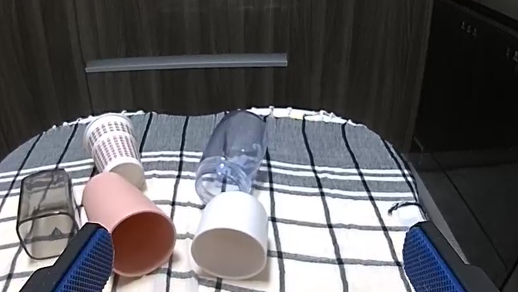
Input: Turn this picture upside down. Is the white cup at column 229, row 244 then on the right or left of the dotted paper cup at column 111, row 142?
Output: left
Input: Starting at the middle of the photo, does the path to the dotted paper cup at column 111, row 142 head towards or away from the left border?
Output: towards
